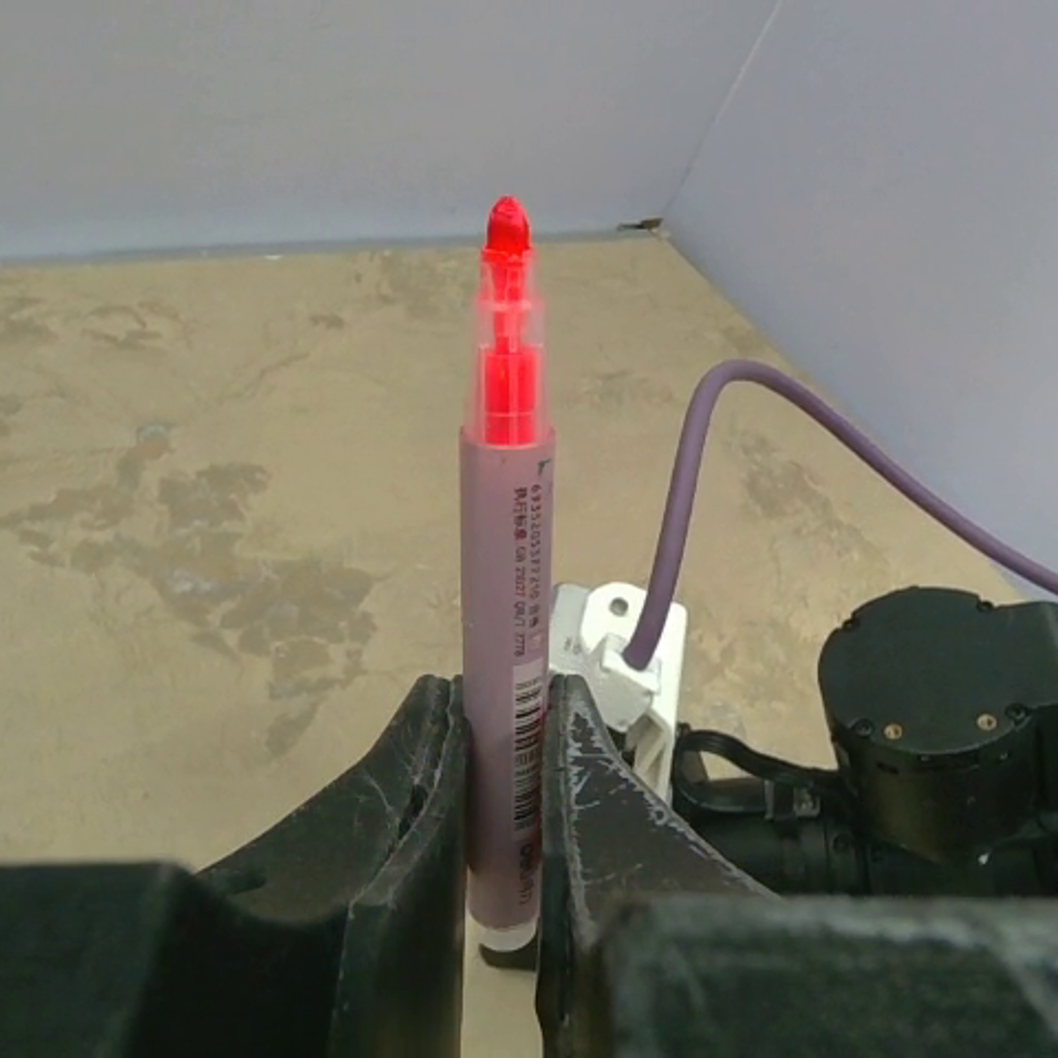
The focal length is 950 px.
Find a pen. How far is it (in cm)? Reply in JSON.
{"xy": [505, 439], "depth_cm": 10.6}
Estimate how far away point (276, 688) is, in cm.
42.8
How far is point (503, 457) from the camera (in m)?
0.107
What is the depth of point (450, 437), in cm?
59.0
